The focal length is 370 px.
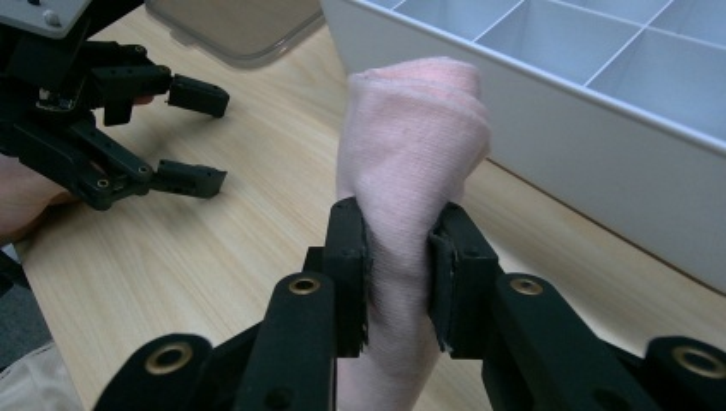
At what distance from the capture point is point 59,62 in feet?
0.591

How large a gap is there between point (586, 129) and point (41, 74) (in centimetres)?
24.8

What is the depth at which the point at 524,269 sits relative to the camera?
0.185m

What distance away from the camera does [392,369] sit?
9.1 cm

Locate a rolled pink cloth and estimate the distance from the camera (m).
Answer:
(411, 163), 0.083 m

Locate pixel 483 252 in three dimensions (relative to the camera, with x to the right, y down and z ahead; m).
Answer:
(0.024, 0.009, 0.072)

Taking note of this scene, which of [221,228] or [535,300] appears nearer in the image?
[535,300]

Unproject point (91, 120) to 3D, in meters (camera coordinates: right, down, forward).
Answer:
(-0.164, -0.052, 0.225)

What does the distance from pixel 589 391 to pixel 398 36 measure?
187 mm

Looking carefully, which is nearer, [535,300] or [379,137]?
[535,300]

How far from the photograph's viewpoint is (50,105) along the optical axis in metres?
0.194

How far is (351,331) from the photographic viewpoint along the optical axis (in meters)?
0.076

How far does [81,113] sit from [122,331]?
126mm

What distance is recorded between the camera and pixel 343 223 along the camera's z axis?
0.085m

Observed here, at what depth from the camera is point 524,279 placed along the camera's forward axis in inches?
2.73

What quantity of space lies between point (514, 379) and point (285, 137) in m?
0.233

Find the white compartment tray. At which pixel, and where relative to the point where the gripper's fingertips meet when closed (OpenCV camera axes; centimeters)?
(600,163), offset (9.0, -2.6, 4.1)

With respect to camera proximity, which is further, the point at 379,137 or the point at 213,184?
the point at 213,184

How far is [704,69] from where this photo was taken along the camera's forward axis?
0.170m
